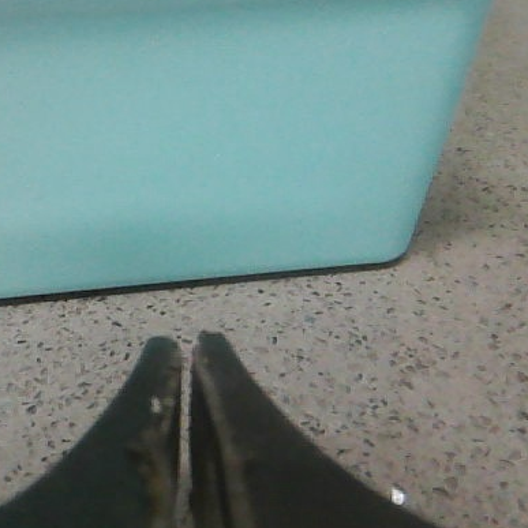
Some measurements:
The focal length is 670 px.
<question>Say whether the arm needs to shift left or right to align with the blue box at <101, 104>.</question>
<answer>It's left for the blue box at <101, 104>.</answer>
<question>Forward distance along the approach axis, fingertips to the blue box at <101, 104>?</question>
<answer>Close to 0.066 metres.</answer>
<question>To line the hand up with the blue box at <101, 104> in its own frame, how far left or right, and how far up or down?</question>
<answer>Shift 0.018 metres left and 0.042 metres up.</answer>
